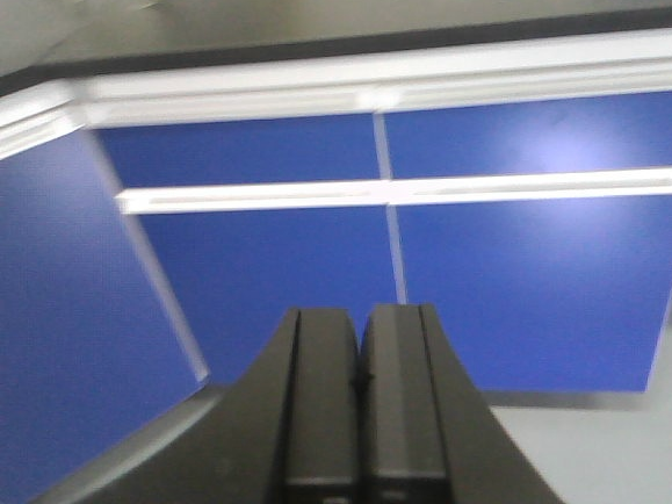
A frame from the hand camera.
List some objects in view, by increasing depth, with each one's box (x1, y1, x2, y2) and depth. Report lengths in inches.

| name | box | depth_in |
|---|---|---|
| blue cabinet | [99, 114, 378, 187] | 29.4 |
| blue cabinet | [0, 134, 200, 504] | 35.9 |
| blue cabinet | [143, 207, 396, 382] | 36.2 |

